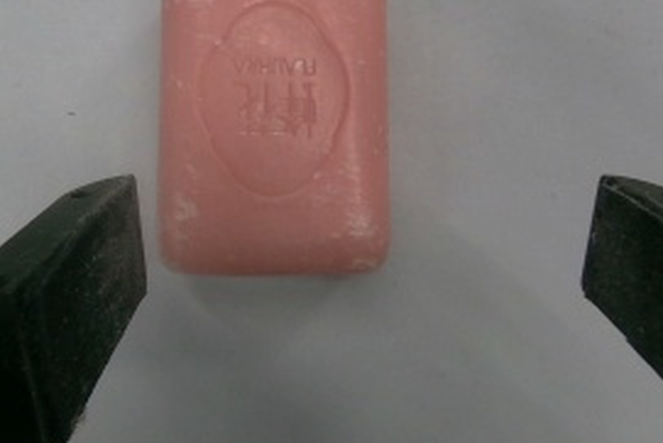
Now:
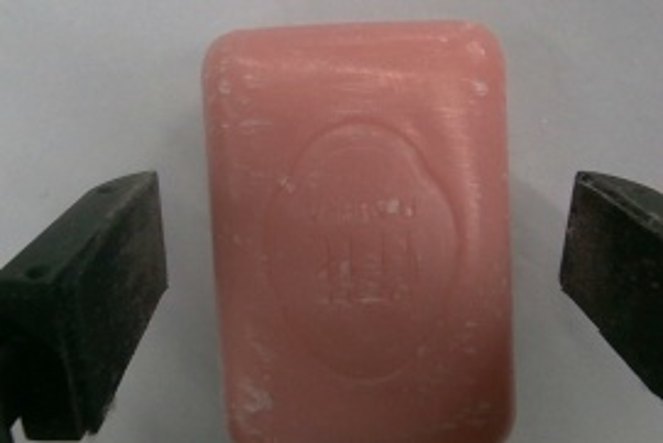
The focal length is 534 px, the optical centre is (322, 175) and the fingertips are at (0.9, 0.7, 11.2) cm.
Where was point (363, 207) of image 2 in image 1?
[276, 64]
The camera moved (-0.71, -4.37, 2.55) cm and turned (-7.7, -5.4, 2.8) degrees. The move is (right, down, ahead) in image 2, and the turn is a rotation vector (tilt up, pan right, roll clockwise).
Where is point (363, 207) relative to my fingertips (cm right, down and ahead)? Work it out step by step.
Same point in image 1: (276, 64)
Lens distortion: small
Without the rotation = (276, 64) rotated by (7.7, 5.4, -2.8) degrees = (318, -12)
Parallax in y = -12 - 207 = -219 px
Pixels from centre = -12 - 175 = -187 px
Depth = (focal length * move down - pixels from centre * move ahead) / parallax = (534 * (-4.37) - (-187) * 2.55) / (-219) = (-2333.58 - (-476.85)) / (-219) = -1856.73 / (-219) = 8.5 cm
Right of the camera = (x - centre x) * depth / focal length = (363 - 322) * 8.5 / 534 = 0.7 cm
Down from the camera = (y - centre y) * depth / focal length = (207 - 175) * 8.5 / 534 = 0.5 cm
Offset = (right, down, depth) - fingertips = (0.7, 0.5, 8.5) - (0.9, 0.7, 11.2) = (-0.2, -0.2, -2.7) cm
Between the fingers? maybe
